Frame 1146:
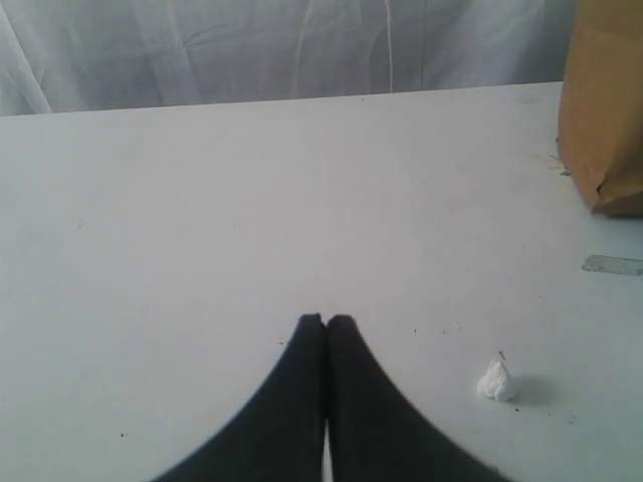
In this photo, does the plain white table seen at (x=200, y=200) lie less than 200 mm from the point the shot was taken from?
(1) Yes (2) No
2
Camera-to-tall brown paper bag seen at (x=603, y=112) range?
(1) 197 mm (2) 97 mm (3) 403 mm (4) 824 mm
3
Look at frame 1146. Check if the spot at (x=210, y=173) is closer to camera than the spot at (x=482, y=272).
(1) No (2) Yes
1
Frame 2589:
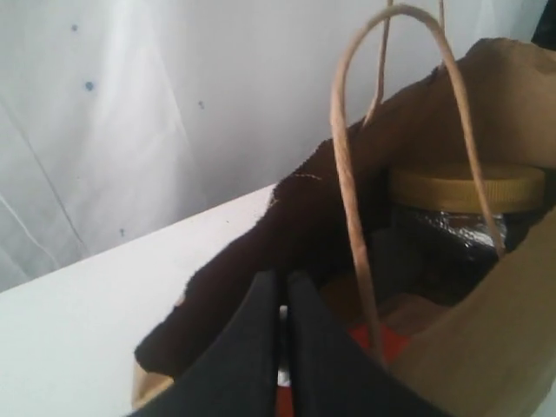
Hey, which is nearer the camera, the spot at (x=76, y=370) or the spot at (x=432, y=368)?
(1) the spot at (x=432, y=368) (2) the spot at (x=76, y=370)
1
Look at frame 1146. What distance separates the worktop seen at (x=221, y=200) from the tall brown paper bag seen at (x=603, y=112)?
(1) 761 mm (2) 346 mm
2
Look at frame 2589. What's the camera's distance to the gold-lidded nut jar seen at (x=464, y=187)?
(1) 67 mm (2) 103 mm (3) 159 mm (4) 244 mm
4
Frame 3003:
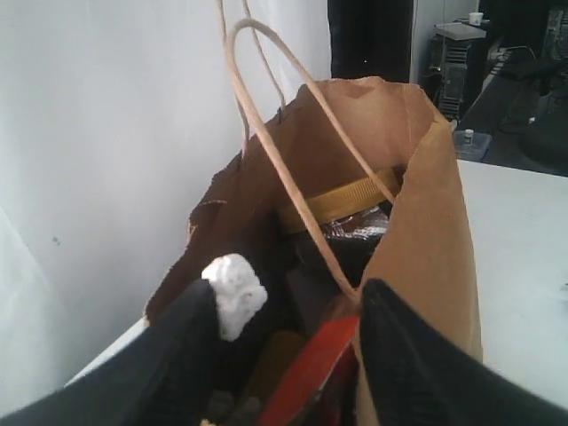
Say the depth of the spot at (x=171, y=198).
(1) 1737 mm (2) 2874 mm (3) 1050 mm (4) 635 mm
4
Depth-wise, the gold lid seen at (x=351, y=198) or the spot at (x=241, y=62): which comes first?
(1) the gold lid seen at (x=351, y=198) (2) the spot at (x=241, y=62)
1
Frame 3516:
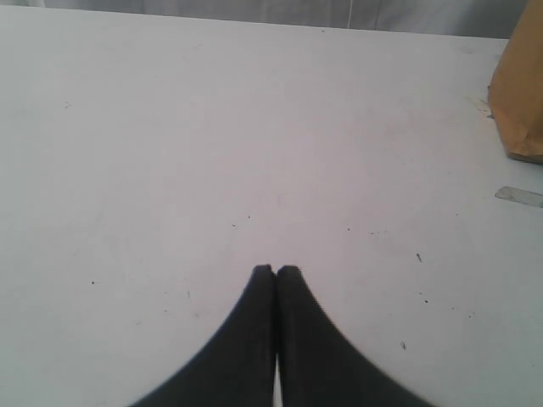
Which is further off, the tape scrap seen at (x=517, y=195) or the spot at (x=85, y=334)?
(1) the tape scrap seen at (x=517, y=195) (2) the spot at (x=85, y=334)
1
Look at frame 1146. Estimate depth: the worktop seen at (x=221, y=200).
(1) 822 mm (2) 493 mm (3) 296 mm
2
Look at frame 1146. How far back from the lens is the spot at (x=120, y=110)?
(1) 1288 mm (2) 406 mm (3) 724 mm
3
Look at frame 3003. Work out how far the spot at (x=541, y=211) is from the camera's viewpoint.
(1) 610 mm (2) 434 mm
1
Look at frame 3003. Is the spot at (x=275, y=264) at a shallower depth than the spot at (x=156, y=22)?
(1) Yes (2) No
1
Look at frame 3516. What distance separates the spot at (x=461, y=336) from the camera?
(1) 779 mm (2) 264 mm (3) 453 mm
2
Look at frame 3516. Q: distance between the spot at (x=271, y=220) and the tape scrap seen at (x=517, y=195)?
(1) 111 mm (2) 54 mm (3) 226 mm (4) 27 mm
3
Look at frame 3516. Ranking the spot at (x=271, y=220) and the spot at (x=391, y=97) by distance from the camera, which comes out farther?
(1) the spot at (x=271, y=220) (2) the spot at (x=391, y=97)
2
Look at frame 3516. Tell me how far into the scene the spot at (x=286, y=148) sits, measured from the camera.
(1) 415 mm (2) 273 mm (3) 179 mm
1
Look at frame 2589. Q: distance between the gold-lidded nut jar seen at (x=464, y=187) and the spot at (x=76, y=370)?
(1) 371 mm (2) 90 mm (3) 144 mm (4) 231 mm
1
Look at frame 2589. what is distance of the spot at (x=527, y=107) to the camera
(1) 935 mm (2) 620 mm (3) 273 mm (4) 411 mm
3
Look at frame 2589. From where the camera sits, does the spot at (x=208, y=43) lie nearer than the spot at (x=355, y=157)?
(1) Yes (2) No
2
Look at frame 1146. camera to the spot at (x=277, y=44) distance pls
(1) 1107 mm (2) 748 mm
2
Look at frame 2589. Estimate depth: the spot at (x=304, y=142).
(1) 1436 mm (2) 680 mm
2
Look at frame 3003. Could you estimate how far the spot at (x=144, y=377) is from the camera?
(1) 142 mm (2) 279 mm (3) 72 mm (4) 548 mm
3
